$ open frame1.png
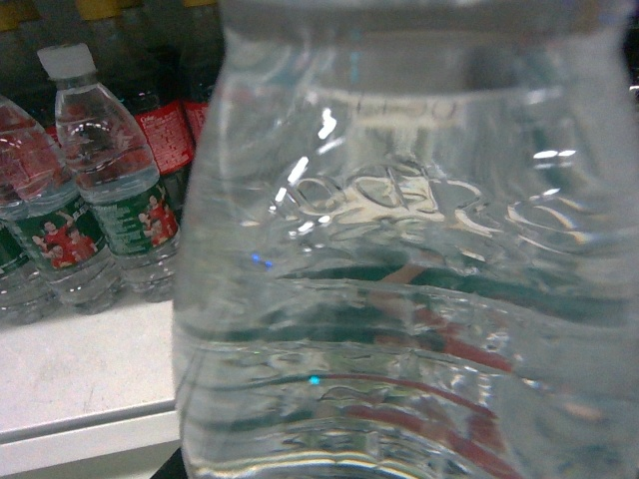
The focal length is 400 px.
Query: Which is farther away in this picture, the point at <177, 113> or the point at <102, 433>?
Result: The point at <177, 113>.
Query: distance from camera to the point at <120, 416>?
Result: 30.5 centimetres.
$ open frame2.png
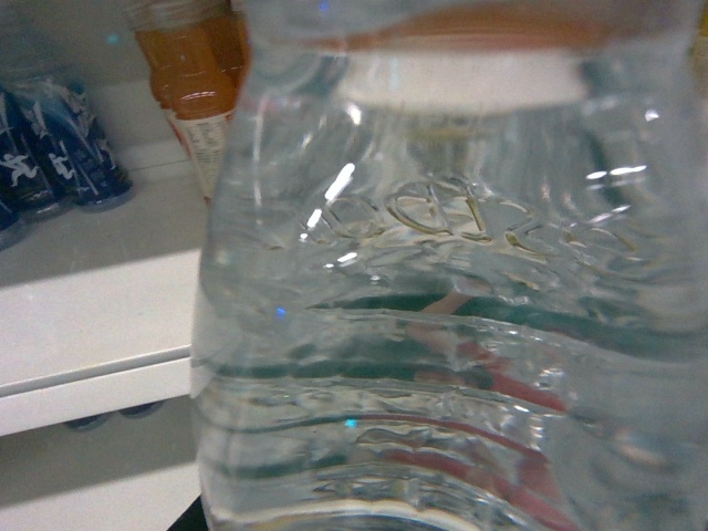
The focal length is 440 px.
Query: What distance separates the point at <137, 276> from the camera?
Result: 40.0 centimetres.
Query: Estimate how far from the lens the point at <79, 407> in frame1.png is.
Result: 31.2 centimetres.
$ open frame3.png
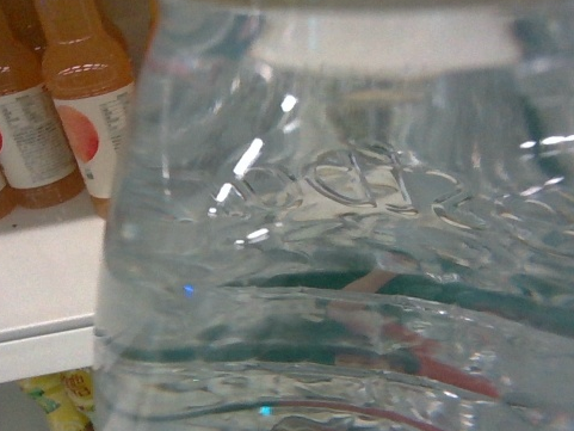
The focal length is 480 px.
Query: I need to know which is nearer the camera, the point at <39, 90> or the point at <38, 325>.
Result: The point at <38, 325>.
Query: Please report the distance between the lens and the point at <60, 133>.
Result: 42.9 centimetres.
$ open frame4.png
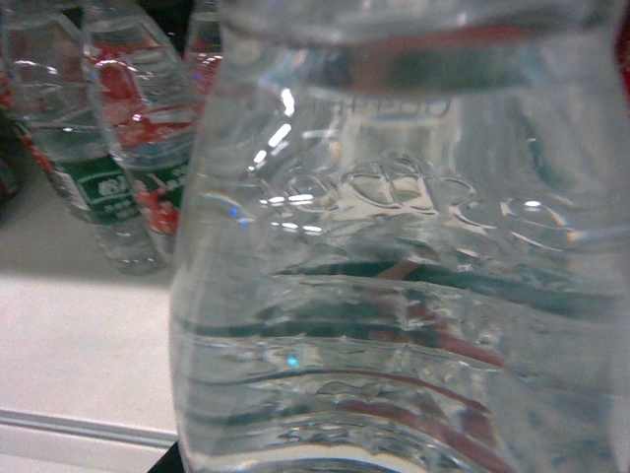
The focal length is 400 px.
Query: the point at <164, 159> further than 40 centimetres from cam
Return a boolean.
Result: False
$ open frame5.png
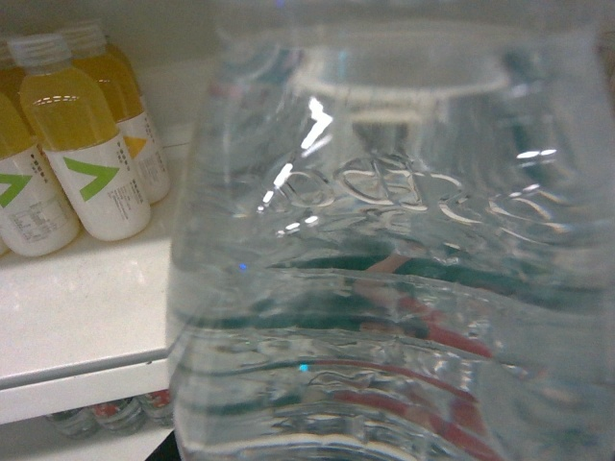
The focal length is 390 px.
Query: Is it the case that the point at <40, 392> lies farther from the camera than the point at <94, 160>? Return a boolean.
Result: False
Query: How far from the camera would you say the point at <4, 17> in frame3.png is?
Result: 38.4 centimetres.
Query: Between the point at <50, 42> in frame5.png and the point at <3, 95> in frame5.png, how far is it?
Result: 7.1 centimetres.
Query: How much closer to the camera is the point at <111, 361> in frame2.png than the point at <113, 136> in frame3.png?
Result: 5.4 centimetres.
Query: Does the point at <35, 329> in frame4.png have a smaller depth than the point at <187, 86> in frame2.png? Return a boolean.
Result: True
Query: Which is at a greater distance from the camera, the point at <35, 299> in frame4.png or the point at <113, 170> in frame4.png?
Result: The point at <35, 299> in frame4.png.
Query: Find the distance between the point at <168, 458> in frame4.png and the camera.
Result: 8.9 centimetres.
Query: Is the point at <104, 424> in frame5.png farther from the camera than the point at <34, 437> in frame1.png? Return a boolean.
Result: True
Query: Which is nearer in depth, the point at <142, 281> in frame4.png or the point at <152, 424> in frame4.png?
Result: The point at <152, 424> in frame4.png.
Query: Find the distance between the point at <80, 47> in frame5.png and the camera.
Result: 34.1 centimetres.
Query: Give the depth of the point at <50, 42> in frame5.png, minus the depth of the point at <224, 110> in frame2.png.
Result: -10.2 centimetres.
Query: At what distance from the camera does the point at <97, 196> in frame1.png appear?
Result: 31.3 centimetres.
